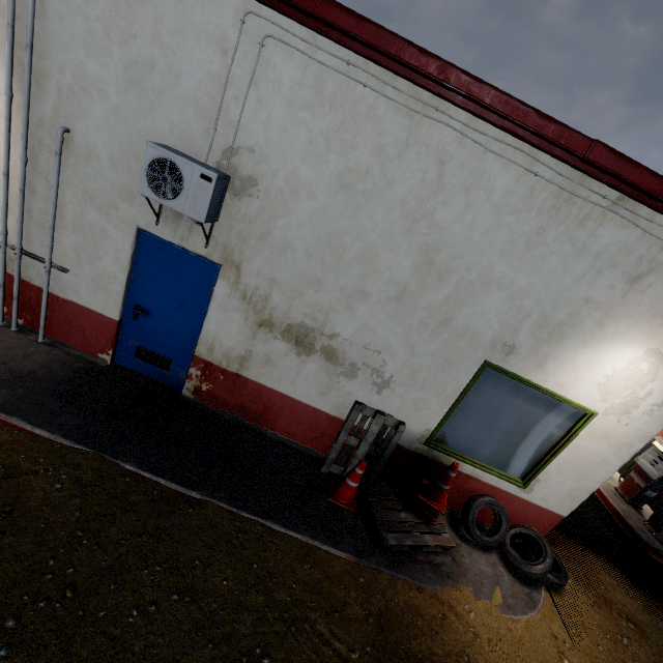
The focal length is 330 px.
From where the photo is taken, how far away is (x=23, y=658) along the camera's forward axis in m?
2.34

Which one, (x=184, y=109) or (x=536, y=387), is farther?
(x=536, y=387)

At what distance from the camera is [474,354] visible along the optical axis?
4336 mm

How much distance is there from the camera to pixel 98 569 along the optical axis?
2.94 metres

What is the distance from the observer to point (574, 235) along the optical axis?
3686 millimetres

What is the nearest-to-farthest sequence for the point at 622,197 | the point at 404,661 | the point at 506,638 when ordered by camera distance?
the point at 404,661 → the point at 622,197 → the point at 506,638

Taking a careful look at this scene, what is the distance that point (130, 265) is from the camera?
14.4ft

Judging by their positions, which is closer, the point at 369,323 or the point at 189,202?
the point at 189,202

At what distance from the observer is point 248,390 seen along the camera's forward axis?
490cm

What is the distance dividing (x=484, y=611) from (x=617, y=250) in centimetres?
459

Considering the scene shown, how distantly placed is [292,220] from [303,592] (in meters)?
4.08

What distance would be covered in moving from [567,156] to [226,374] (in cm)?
483

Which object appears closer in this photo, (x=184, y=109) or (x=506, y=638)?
(x=184, y=109)

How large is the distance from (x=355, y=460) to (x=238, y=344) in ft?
7.81

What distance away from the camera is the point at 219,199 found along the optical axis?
12.2 ft

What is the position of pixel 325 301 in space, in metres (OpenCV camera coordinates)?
(-0.07, -0.38, 4.27)

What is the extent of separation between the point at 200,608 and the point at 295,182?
14.2 feet

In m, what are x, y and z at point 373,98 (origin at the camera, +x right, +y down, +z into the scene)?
(0.43, -2.38, 3.39)

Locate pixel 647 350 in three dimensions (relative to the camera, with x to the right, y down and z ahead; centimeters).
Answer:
(390, 24, 409)

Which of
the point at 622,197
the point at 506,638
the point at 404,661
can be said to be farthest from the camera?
the point at 506,638

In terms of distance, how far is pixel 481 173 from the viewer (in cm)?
355

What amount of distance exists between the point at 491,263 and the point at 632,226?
1.46 m

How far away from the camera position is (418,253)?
3.93 metres
